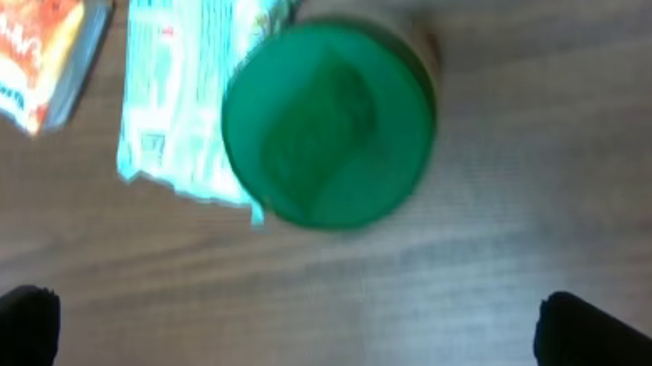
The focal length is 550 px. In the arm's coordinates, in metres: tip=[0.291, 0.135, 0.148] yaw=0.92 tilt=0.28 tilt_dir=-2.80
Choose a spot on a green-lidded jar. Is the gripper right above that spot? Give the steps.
Green-lidded jar: pixel (328, 106)
Spot straight below the gripper: (358, 169)
Error right in the image ≈ -0.010 m
Error up in the image ≈ 0.018 m
Image right, in the arm's axes = (cos(yaw), sin(yaw)) = (cos(0.92), sin(0.92)) = (0.606, 0.796)
Image up, in the arm's axes = (-sin(yaw), cos(yaw)) = (-0.796, 0.606)
Move = error right × image right + error up × image up = -0.010 × (0.606, 0.796) + 0.018 × (-0.796, 0.606) = (-0.020, 0.003) m
Goal = tip + move = (0.291, 0.135) + (-0.020, 0.003) = (0.271, 0.138) m
Length of the move = √((-0.020)² + 0.003²) = 0.02022 m
Lined up (within 0.02 m)? 0.02022 ≥ 0.02, so no
